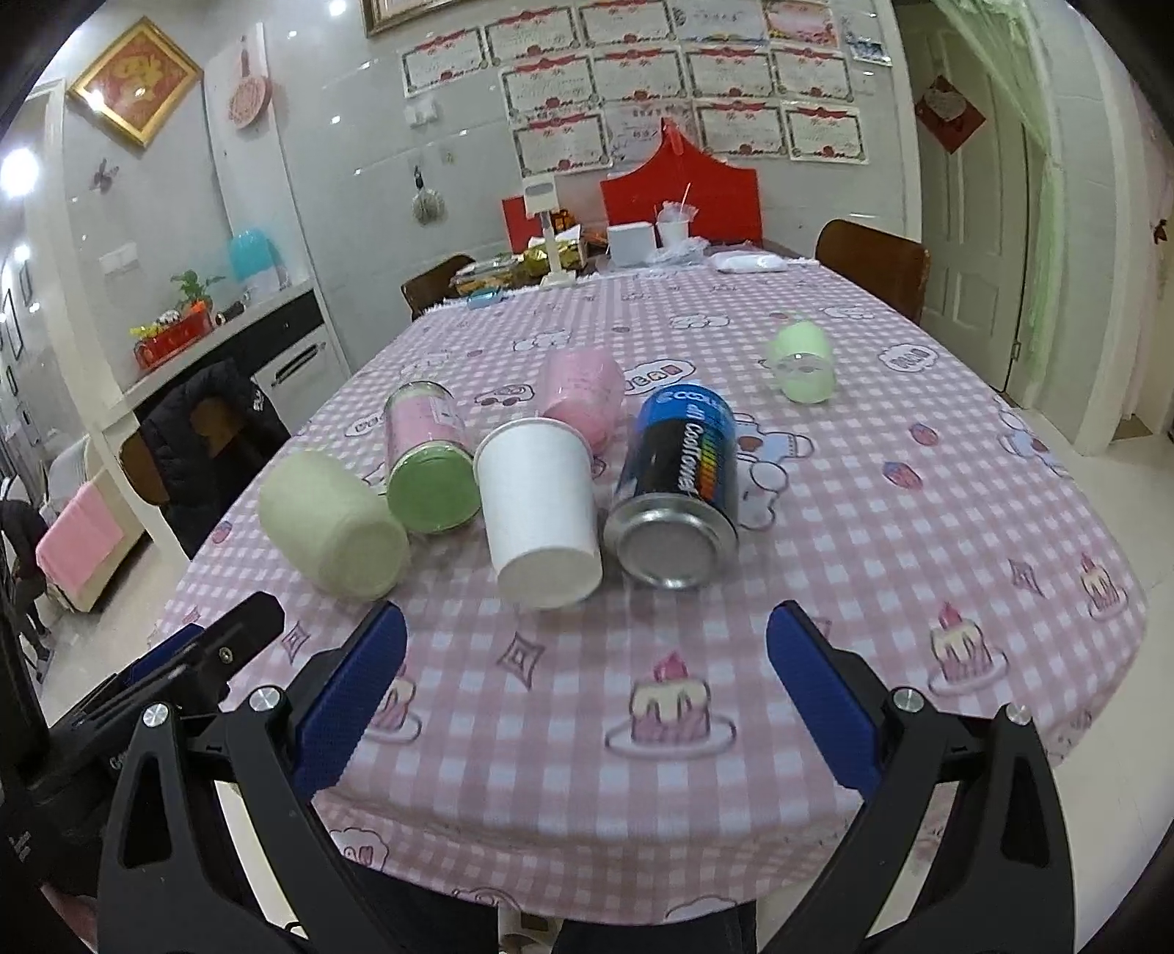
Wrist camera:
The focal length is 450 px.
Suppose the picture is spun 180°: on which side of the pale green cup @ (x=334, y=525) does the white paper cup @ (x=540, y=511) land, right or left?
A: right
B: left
B
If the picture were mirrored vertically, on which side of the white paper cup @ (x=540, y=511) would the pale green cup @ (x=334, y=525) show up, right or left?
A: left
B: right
A
